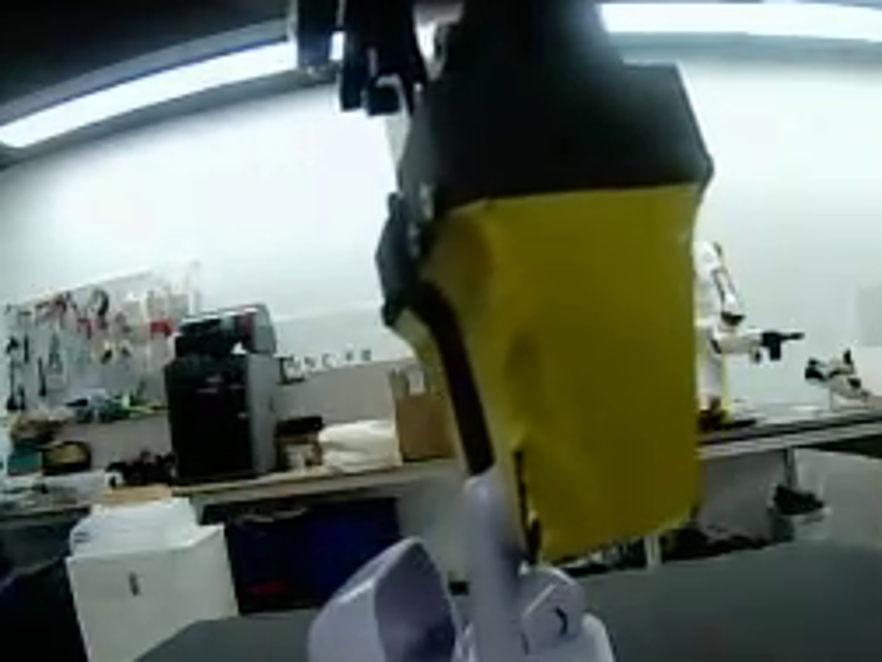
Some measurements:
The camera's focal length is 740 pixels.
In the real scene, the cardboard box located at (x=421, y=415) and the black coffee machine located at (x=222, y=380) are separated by 806 mm, point to point.
